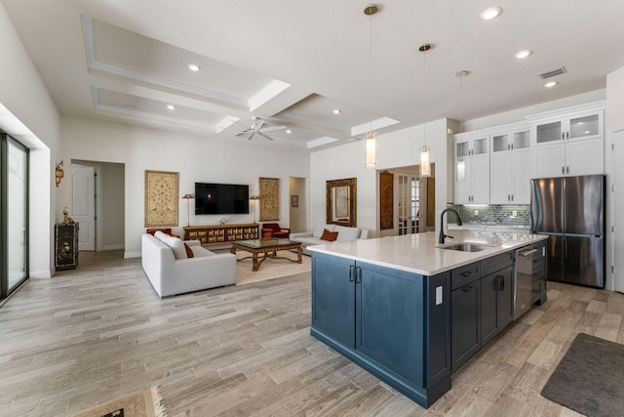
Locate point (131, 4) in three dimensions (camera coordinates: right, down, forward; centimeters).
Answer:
(-158, -178, 247)

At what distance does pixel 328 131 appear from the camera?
703 centimetres

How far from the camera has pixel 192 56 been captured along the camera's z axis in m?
3.79

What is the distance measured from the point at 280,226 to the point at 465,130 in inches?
223

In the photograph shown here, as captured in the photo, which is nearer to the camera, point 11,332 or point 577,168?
point 11,332

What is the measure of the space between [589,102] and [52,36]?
7.39 metres

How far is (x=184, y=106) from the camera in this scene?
552cm

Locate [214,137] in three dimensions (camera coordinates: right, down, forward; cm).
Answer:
(-259, -190, 753)

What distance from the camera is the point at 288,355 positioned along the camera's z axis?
2.45m

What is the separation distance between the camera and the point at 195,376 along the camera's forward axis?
2.16 m

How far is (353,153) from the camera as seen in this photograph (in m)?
8.16

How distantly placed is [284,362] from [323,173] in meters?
7.28

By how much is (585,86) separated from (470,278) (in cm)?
432

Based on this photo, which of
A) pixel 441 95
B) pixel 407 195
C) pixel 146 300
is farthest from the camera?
pixel 407 195

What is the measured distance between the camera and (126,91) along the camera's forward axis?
4539 mm

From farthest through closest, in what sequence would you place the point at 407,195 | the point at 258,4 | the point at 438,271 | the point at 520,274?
1. the point at 407,195
2. the point at 520,274
3. the point at 258,4
4. the point at 438,271

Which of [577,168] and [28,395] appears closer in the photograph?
[28,395]

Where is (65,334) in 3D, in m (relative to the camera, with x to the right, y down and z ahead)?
(-2.46, 1.26, 2.82)

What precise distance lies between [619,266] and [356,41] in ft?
15.8

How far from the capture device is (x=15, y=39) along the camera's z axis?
2.88 meters

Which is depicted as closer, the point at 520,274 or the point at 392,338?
the point at 392,338

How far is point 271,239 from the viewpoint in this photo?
6637 millimetres

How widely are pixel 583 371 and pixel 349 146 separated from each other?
6.87 meters
